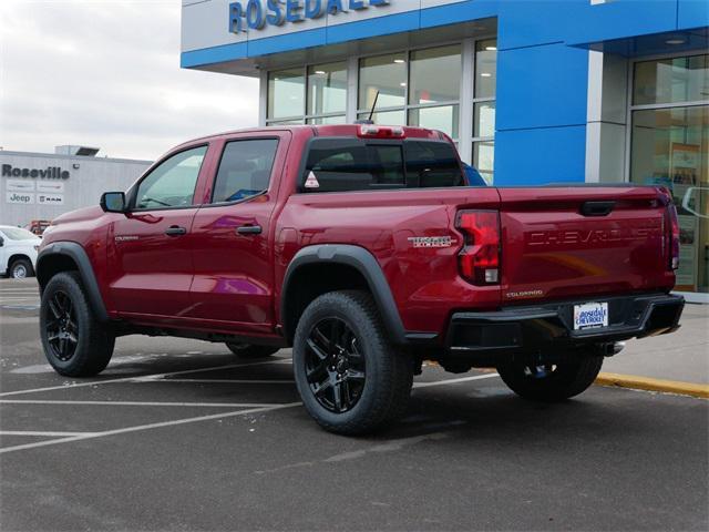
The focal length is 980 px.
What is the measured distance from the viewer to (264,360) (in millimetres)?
9500

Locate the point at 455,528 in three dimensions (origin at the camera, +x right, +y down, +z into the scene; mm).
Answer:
(443, 1144, 4293)

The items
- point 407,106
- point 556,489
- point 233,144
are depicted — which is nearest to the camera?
point 556,489

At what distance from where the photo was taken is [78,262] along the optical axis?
26.5 ft

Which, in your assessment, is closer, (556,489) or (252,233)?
(556,489)

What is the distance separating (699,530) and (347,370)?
2.37 m

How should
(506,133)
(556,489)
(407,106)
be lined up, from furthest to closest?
1. (407,106)
2. (506,133)
3. (556,489)

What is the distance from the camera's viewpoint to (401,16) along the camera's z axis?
17.9m

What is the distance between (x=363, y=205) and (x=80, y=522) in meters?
2.48

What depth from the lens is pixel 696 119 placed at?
14617 mm

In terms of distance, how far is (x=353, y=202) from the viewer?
5.95 m

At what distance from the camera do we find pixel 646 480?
5105 millimetres

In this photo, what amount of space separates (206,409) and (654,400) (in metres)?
3.33

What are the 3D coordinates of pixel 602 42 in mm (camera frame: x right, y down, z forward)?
(3466, -3125, 13766)

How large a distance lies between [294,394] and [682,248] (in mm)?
8841

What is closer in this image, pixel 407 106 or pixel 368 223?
pixel 368 223

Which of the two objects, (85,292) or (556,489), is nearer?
(556,489)

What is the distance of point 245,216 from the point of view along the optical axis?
21.9 feet

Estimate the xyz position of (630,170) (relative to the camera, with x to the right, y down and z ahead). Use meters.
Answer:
(4.24, -1.47, 15.07)

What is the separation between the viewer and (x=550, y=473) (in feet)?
17.1

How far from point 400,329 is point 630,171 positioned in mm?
10437

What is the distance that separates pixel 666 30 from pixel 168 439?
971cm

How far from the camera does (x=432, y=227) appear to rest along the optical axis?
17.8 feet
